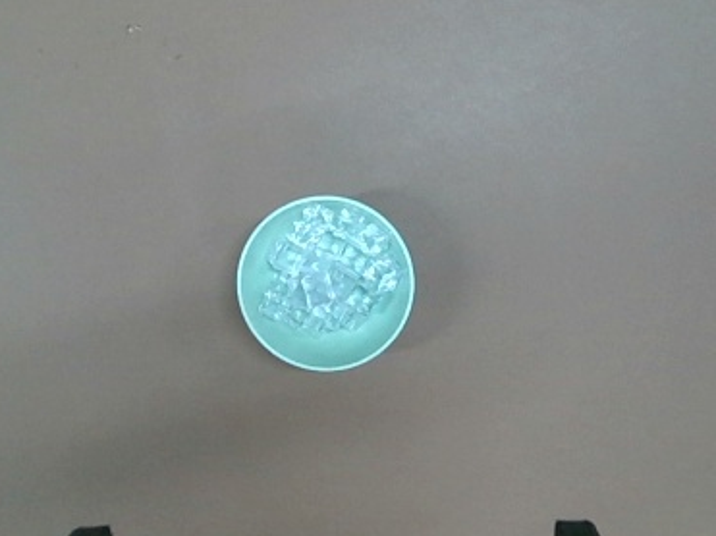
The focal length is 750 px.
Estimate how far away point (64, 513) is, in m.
0.638
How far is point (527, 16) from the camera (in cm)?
59.0
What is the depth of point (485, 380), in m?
0.626
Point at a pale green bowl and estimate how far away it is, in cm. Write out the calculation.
Pixel: (344, 349)
Edge pixels: (238, 284), (413, 284)
Size in pixels = 413 - 238 = 175 px
Actual size ~ 13.4 cm
Depth = focal length * actual size / size in pixels = 750 * 13.4 / 175 = 57.4 cm
